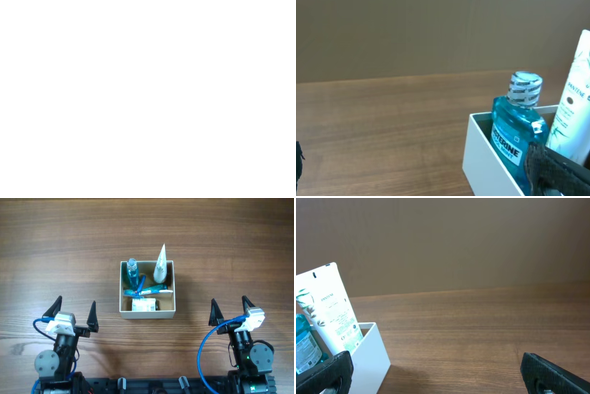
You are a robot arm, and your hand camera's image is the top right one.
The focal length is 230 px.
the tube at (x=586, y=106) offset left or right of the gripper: Right: 0.206 meters.
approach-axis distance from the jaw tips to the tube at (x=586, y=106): 0.159 meters.
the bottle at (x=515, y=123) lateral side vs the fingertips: Right.
